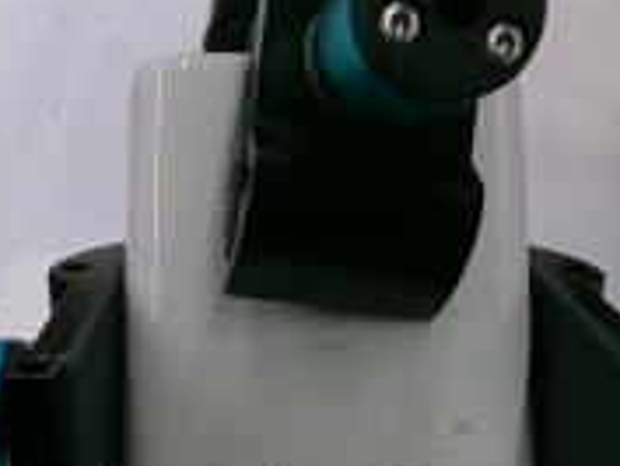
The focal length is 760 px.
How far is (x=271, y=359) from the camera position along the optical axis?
88 mm

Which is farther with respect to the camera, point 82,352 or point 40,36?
point 40,36

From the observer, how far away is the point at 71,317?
0.079m

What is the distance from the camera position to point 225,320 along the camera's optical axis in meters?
0.088

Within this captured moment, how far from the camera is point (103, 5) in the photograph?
34.1 cm

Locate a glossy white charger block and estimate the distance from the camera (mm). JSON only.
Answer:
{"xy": [331, 348], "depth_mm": 88}

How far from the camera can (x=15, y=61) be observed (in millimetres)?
319

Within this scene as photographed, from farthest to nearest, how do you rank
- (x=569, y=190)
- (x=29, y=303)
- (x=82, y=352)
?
(x=569, y=190) > (x=29, y=303) > (x=82, y=352)

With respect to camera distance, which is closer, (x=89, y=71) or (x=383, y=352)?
(x=383, y=352)

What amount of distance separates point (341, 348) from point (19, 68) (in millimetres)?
274

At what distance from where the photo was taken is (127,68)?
316 millimetres

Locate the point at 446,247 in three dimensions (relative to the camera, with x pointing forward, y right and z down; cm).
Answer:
(7.8, 1.4, 0.2)

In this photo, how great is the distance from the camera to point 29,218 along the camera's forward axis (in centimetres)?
26.9

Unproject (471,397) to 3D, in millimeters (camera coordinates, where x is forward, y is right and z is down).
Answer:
(92, 19, 20)

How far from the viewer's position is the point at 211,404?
0.087 metres

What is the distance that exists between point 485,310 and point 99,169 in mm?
218
